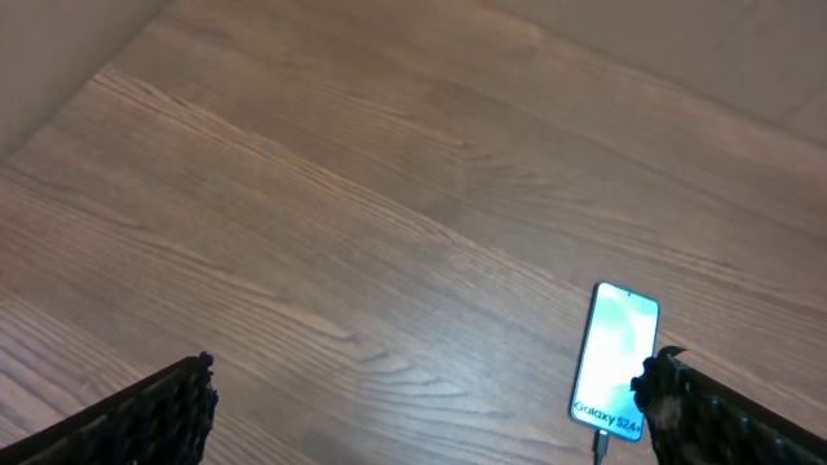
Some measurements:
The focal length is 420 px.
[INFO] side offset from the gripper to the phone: 22.7 cm to the right
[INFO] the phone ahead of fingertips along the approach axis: 29.1 cm
